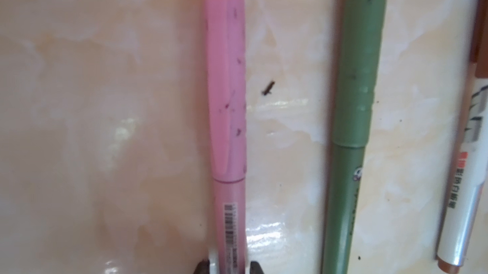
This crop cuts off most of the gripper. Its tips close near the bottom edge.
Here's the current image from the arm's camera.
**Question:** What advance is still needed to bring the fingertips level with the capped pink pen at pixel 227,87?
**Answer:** approximately 0.8 cm

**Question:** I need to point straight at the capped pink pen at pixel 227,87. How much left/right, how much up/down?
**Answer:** right: 0.1 cm, up: 7.1 cm

